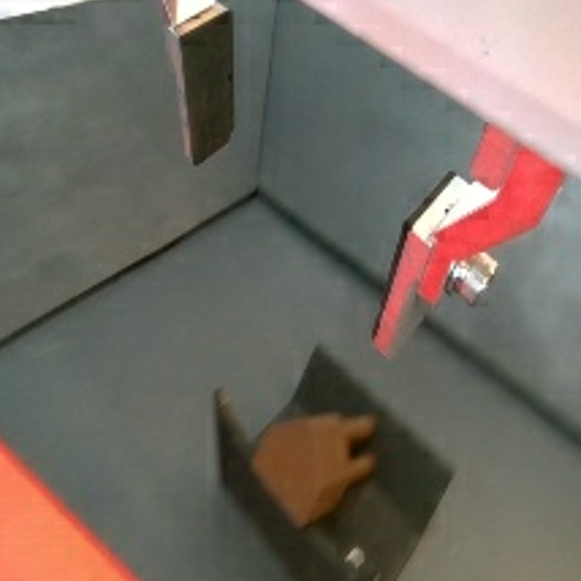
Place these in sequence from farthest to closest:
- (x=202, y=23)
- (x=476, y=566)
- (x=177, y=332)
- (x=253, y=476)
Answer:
(x=177, y=332), (x=476, y=566), (x=253, y=476), (x=202, y=23)

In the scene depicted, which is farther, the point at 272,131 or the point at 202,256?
the point at 272,131

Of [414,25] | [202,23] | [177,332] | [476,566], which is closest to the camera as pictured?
[414,25]

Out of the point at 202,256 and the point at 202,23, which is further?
the point at 202,256

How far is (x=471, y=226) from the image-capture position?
0.09m

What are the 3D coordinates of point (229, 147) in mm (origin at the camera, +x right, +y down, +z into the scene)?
(-74, -128, 513)

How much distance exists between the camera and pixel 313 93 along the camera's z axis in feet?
1.70

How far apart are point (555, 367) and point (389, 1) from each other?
0.36m

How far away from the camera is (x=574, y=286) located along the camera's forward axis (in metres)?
0.36

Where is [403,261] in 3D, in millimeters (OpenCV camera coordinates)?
(28, -5, 108)

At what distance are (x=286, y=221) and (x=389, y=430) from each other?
0.846 ft

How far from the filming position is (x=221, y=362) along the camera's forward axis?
0.37m

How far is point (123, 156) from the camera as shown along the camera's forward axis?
1.435 ft

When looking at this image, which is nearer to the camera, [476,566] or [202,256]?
[476,566]

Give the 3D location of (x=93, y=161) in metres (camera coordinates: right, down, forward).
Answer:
(-0.199, -0.098, 0.419)

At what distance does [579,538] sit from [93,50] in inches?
20.79

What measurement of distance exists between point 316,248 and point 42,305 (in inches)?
11.14

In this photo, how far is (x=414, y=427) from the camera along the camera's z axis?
1.133 ft

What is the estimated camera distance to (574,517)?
1.016 feet

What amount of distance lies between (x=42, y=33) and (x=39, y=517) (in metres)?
0.35

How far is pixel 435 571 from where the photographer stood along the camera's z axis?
0.914 ft

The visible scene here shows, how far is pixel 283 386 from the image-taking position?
36.1cm

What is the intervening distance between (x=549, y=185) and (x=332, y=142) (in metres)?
0.42
